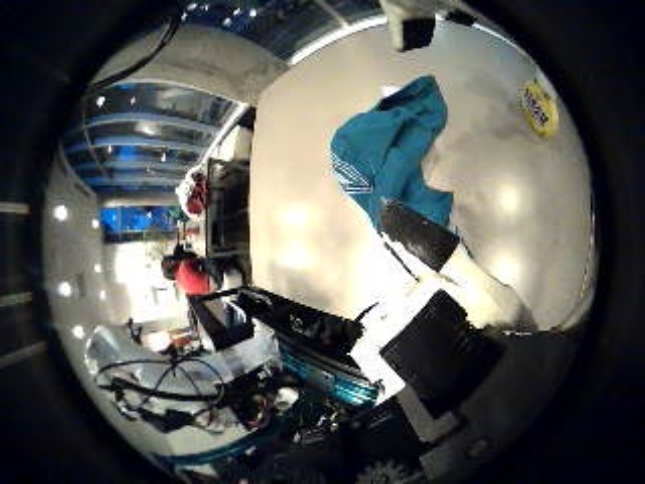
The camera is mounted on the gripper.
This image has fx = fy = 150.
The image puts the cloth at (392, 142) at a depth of 7 in.
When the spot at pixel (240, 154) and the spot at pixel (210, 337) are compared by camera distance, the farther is the spot at pixel (240, 154).
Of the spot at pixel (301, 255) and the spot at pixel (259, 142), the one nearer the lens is the spot at pixel (301, 255).
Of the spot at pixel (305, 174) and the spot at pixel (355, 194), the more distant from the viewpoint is the spot at pixel (305, 174).
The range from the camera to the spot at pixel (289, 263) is 17 in.
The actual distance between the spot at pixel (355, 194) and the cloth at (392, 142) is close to 5 in.
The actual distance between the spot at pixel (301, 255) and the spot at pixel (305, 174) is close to 9 in.
